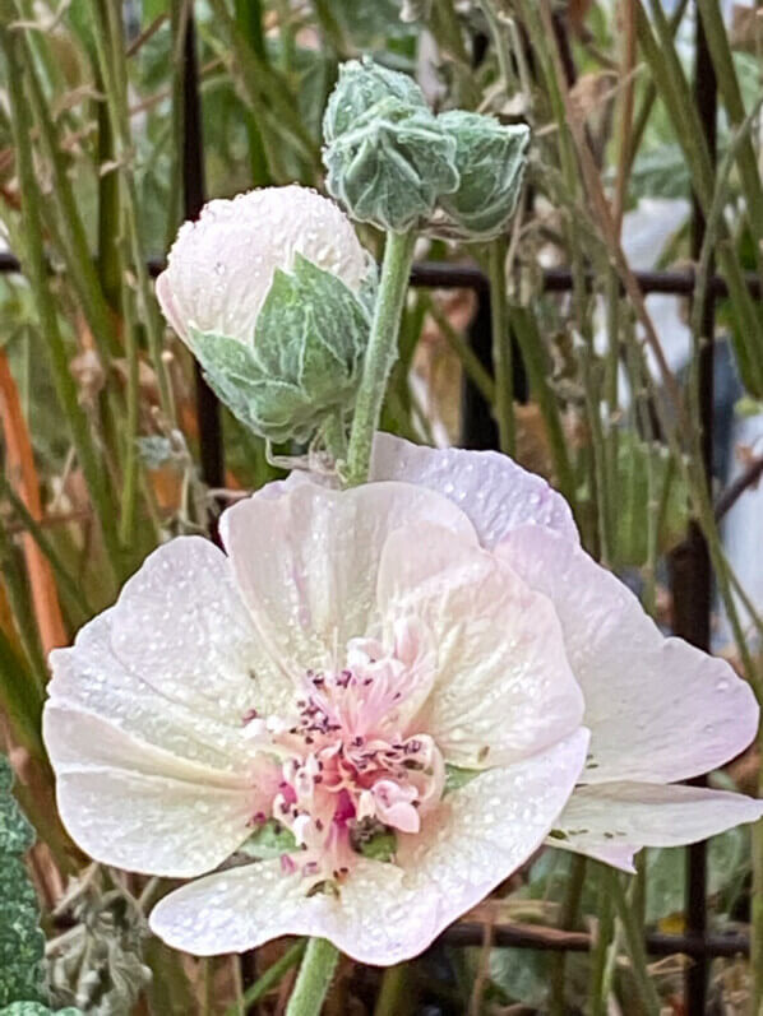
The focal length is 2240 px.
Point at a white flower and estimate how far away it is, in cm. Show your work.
Pixel: (320, 720)
Edges: (52, 762), (573, 678)
Apparent size = sqrt((573 - 52)^2 + (762 - 678)^2) = 528 px
Real size ≈ 7.1 cm
Distance from the camera = focal length * real size / apparent size = 2240 * 7.1 / 528 = 30.1 cm
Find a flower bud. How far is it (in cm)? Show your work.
Pixel: (272, 309)
Edges: (244, 196), (308, 439)
Apparent size = sqrt((308 - 244)^2 + (439 - 196)^2) = 251 px
Real size ≈ 3.4 cm
Distance from the camera = focal length * real size / apparent size = 2240 * 3.4 / 251 = 30.3 cm
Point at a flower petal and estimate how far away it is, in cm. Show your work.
Pixel: (380, 887)
Edges: (181, 949), (576, 776)
Apparent size = sqrt((576 - 181)^2 + (949 - 776)^2) = 431 px
Real size ≈ 5.5 cm
Distance from the camera = focal length * real size / apparent size = 2240 * 5.5 / 431 = 28.6 cm
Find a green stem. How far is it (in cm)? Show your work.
Pixel: (380, 355)
Edges: (352, 485), (406, 232)
Apparent size = sqrt((406 - 352)^2 + (485 - 232)^2) = 259 px
Real size ≈ 3.4 cm
Distance from the camera = focal length * real size / apparent size = 2240 * 3.4 / 259 = 29.4 cm
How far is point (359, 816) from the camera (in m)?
0.30
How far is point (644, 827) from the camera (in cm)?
30.5
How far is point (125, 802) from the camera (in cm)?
30.2
